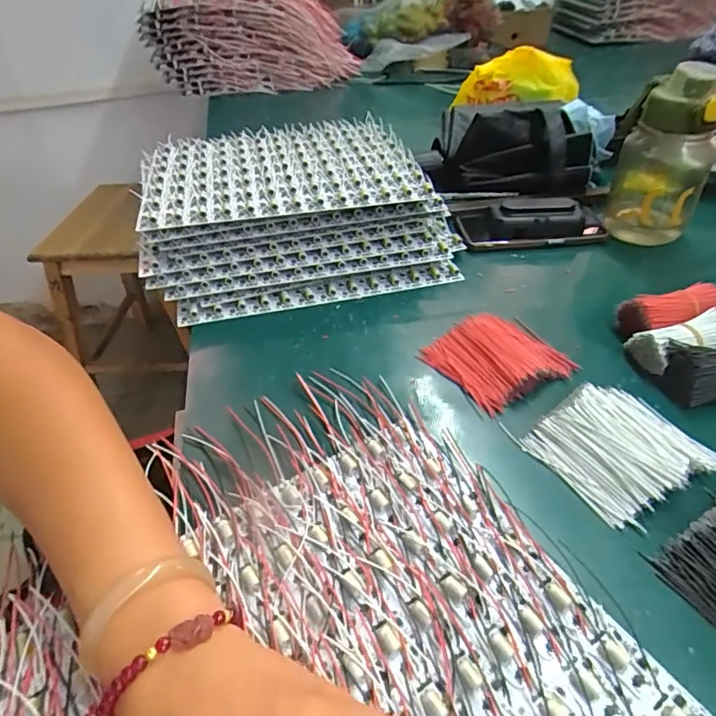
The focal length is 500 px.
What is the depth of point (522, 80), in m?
0.750
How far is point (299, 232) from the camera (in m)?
0.534
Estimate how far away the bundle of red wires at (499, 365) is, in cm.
42.4
